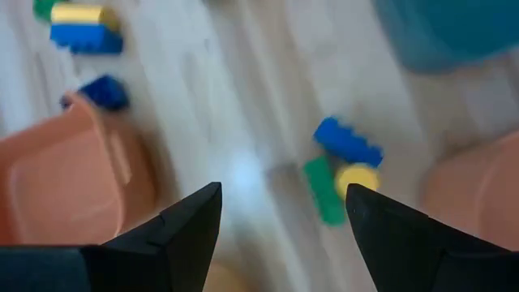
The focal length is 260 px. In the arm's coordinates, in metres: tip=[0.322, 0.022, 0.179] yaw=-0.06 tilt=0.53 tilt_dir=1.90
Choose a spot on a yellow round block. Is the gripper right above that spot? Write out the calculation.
Yellow round block: at (358, 173)
Where the gripper would land: (308, 188)
Error right in the picture ≈ 0.043 m
Error up in the picture ≈ 0.012 m
Picture right, in the arm's axes = (cos(yaw), sin(yaw)) = (cos(-0.06), sin(-0.06)) = (0.998, -0.060)
Picture up, in the arm's axes = (-sin(yaw), cos(yaw)) = (0.060, 0.998)
Move = error right × picture right + error up × picture up = 0.043 × (0.998, -0.060) + 0.012 × (0.060, 0.998) = (0.044, 0.009) m
Goal = tip + move = (0.322, 0.022) + (0.044, 0.009) = (0.366, 0.031) m
Length of the move = √(0.044² + 0.009²) = 0.045 m
Lined up (within 0.02 m)? 0.045 ≥ 0.02, so no
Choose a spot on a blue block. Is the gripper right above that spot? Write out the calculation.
Blue block: at (346, 145)
Where the gripper would land: (308, 188)
Error right in the picture ≈ 0.038 m
Error up in the picture ≈ 0.038 m
Picture right, in the arm's axes = (cos(yaw), sin(yaw)) = (cos(-0.06), sin(-0.06)) = (0.998, -0.060)
Picture up, in the arm's axes = (-sin(yaw), cos(yaw)) = (0.060, 0.998)
Move = error right × picture right + error up × picture up = 0.038 × (0.998, -0.060) + 0.038 × (0.060, 0.998) = (0.040, 0.036) m
Goal = tip + move = (0.322, 0.022) + (0.040, 0.036) = (0.362, 0.058) m
Length of the move = √(0.040² + 0.036²) = 0.054 m
Lined up (within 0.02 m)? 0.054 ≥ 0.02, so no
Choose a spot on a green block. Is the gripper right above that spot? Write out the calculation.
Green block: at (319, 178)
Where the gripper would land: (308, 188)
Error right in the picture ≈ 0.012 m
Error up in the picture ≈ 0.010 m
Picture right, in the arm's axes = (cos(yaw), sin(yaw)) = (cos(-0.06), sin(-0.06)) = (0.998, -0.060)
Picture up, in the arm's axes = (-sin(yaw), cos(yaw)) = (0.060, 0.998)
Move = error right × picture right + error up × picture up = 0.012 × (0.998, -0.060) + 0.010 × (0.060, 0.998) = (0.013, 0.009) m
Goal = tip + move = (0.322, 0.022) + (0.013, 0.009) = (0.335, 0.031) m
Length of the move = √(0.013² + 0.009²) = 0.016 m
Lined up (within 0.02 m)? 0.016 < 0.02, so yes
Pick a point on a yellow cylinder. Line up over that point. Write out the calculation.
Yellow cylinder: at (70, 13)
Where the gripper would land: (308, 188)
Error right in the picture ≈ -0.251 m
Error up in the picture ≈ 0.194 m
Picture right, in the arm's axes = (cos(yaw), sin(yaw)) = (cos(-0.06), sin(-0.06)) = (0.998, -0.060)
Picture up, in the arm's axes = (-sin(yaw), cos(yaw)) = (0.060, 0.998)
Move = error right × picture right + error up × picture up = -0.251 × (0.998, -0.060) + 0.194 × (0.060, 0.998) = (-0.239, 0.209) m
Goal = tip + move = (0.322, 0.022) + (-0.239, 0.209) = (0.083, 0.231) m
Length of the move = √((-0.239)² + 0.209²) = 0.317 m
Lined up to begin with (within 0.02 m)? 0.317 ≥ 0.02, so no
